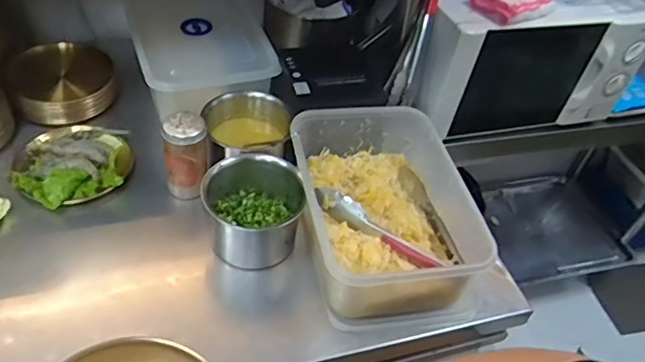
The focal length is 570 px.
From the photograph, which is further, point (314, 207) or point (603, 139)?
point (603, 139)

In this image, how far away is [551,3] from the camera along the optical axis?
93.9cm

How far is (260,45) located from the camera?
0.963 metres

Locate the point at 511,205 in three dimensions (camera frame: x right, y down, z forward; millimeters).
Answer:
(639, 83, 1908)

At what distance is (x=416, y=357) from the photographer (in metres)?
0.740

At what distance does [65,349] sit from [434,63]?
0.767 metres

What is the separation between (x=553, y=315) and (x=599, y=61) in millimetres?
842

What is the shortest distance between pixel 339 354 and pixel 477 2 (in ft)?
2.082

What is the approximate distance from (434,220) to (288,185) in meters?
0.210

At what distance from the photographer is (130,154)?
873 millimetres

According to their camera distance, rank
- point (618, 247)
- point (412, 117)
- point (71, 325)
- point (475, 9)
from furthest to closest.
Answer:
point (618, 247) > point (475, 9) > point (412, 117) > point (71, 325)

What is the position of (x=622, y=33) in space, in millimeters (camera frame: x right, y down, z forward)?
(528, -259, 993)

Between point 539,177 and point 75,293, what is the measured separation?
1.534 metres

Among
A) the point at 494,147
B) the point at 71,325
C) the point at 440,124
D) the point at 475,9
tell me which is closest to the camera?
the point at 71,325

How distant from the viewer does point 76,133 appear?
0.884 m

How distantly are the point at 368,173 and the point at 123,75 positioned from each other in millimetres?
505

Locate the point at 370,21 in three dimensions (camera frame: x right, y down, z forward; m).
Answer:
(0.104, -0.348, 1.228)

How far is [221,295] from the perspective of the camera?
79.4cm

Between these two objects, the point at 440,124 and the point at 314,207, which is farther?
the point at 440,124

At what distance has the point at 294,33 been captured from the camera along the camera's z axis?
1.070 metres

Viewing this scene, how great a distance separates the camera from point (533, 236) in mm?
1849

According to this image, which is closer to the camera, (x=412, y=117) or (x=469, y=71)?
(x=412, y=117)

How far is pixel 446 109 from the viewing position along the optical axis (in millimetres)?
1140
